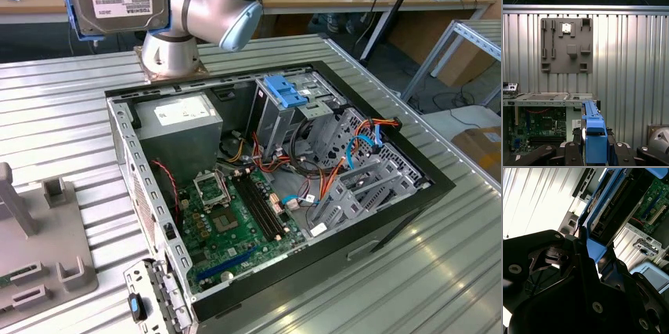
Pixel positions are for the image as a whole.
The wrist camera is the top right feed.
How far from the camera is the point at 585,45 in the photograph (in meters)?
0.55

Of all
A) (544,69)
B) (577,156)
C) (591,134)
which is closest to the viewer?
(577,156)

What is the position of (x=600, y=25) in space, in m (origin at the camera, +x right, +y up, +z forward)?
(0.058, 0.234, 0.554)

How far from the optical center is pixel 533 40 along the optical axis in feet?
1.79

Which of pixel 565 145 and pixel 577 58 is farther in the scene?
pixel 577 58

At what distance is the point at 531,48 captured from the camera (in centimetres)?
54.8

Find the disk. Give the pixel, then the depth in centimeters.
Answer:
(595,136), 12.8 centimeters

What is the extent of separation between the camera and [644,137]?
586 millimetres

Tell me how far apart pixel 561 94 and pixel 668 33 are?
0.50 meters

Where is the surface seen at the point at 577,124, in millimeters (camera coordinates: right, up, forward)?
(-27, -126, 412)

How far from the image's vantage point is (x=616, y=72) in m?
0.57

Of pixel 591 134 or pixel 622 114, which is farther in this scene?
pixel 622 114

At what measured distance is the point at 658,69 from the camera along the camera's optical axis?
573mm

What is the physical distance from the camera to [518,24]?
0.54m

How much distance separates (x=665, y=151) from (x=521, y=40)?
2.296ft

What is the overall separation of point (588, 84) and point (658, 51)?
0.32 m

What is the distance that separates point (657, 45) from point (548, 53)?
0.45 metres

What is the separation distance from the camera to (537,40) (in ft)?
1.79
